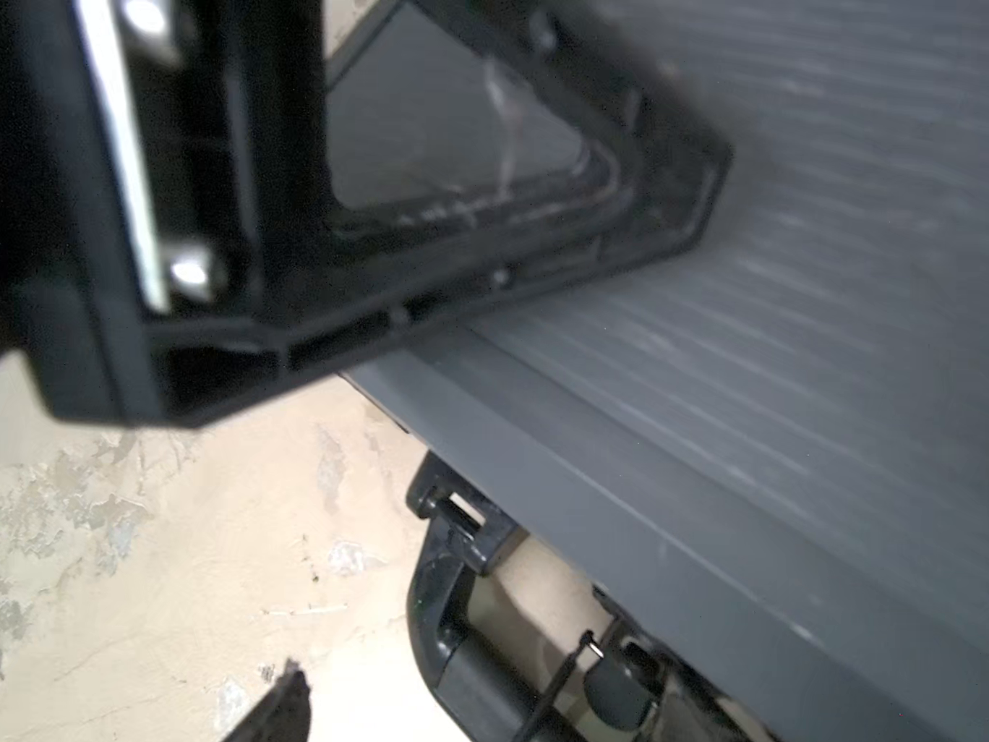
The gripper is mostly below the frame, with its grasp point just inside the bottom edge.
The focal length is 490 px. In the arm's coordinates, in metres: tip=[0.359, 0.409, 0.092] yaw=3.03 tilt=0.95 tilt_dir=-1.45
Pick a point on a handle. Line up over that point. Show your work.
Handle: at (514, 727)
Spot straight below the gripper: (541, 701)
Gap right in the image ≈ -0.009 m
Gap up in the image ≈ -0.006 m
Image right, in the arm's axes = (cos(yaw), sin(yaw)) = (cos(3.03), sin(3.03)) = (-0.994, 0.111)
Image up, in the arm's axes = (-sin(yaw), cos(yaw)) = (-0.111, -0.994)
Move = gap right × image right + gap up × image up = -0.009 × (-0.994, 0.111) + (-0.006) × (-0.111, -0.994) = (0.010, 0.005) m
New position = tip + move = (0.359, 0.409) + (0.010, 0.005) = (0.369, 0.414) m
Distance to move = √(0.010² + 0.005²) = 0.011 m
Lined up to begin with (within 0.02 m)? 0.011 < 0.02, so yes
